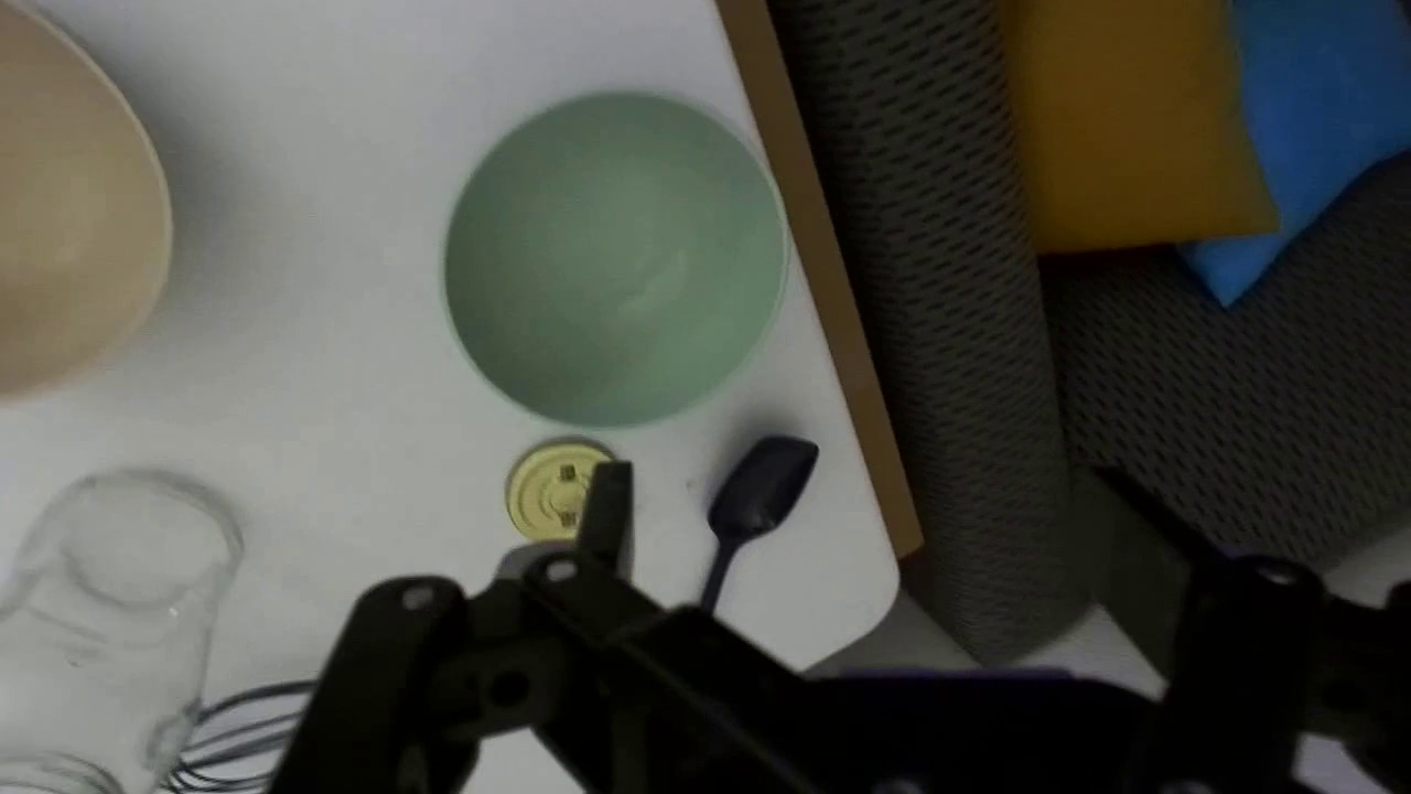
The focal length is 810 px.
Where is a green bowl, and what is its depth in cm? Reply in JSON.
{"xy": [618, 266], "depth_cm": 39.9}
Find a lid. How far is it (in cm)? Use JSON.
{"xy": [542, 494], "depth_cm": 44.5}
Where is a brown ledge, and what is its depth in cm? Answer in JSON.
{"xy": [852, 363], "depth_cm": 53.4}
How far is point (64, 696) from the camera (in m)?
0.379
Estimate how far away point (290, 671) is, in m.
0.442
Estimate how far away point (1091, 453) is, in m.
0.696
